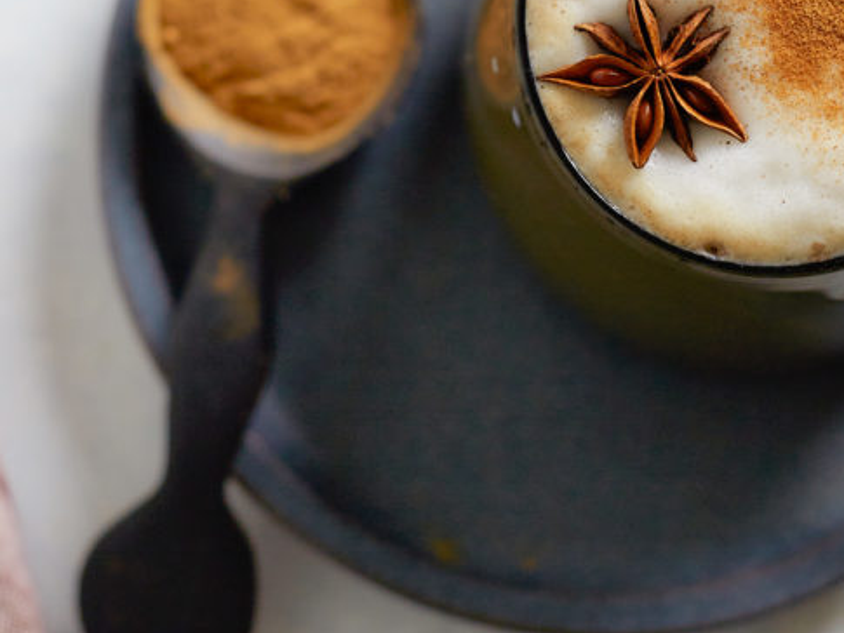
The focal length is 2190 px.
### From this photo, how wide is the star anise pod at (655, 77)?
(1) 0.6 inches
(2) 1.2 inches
(2) 1.2 inches

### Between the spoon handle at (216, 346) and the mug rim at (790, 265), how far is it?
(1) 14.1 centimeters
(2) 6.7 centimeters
(1) 14.1 centimeters

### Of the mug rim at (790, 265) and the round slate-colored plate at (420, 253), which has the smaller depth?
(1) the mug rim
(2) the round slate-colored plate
(1) the mug rim

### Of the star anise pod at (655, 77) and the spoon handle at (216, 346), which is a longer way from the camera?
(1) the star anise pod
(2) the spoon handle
(2) the spoon handle

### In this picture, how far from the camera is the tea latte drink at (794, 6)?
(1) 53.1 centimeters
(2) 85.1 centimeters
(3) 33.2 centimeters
(3) 33.2 centimeters

